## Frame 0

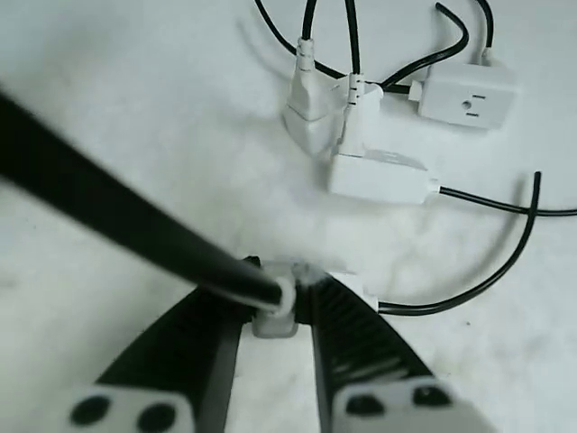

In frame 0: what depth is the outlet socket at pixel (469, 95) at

226 millimeters

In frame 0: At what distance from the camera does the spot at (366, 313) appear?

107 millimeters

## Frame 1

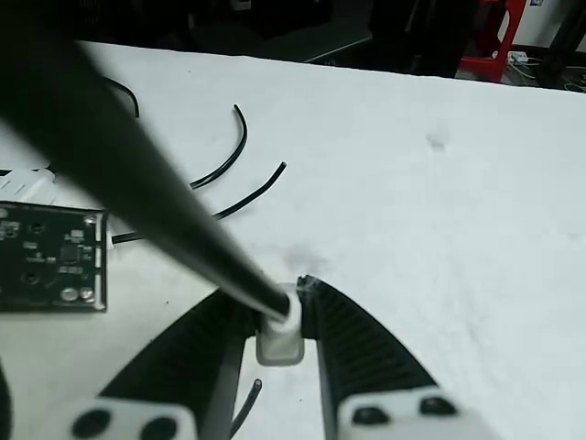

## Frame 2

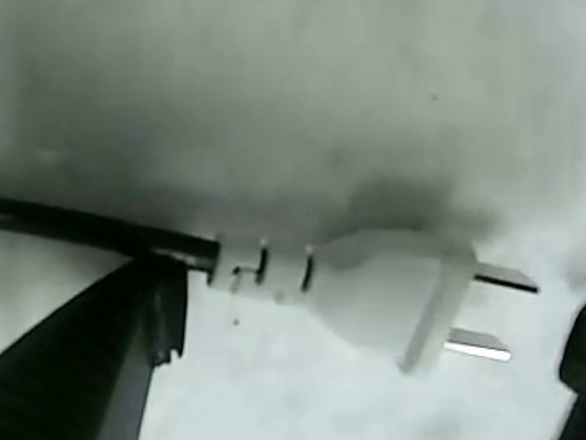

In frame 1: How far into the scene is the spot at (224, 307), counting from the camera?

112 millimeters

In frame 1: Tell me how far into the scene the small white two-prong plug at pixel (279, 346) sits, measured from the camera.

122 millimeters

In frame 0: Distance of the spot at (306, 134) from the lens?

222 millimeters

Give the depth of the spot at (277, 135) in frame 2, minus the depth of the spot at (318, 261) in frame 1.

-158 millimeters

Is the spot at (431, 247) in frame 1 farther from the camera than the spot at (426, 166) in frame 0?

Yes

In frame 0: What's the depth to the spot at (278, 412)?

176 millimeters

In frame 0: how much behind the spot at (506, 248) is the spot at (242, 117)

37 millimeters

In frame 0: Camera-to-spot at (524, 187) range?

228 millimeters

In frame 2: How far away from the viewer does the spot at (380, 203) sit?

121 millimeters

